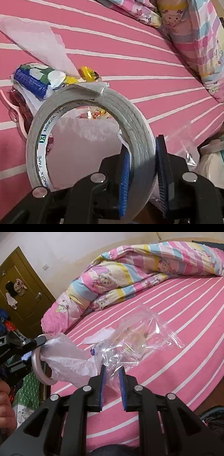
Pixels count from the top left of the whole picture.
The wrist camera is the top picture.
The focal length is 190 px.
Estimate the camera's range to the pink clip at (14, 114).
Roughly 0.268 metres
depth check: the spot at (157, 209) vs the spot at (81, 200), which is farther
The spot at (157, 209)
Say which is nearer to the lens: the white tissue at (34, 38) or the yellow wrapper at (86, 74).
The white tissue
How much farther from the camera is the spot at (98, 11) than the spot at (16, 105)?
Roughly 0.241 metres
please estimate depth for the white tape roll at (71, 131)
Roughly 0.151 metres
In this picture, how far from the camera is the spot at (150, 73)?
Roughly 0.621 metres
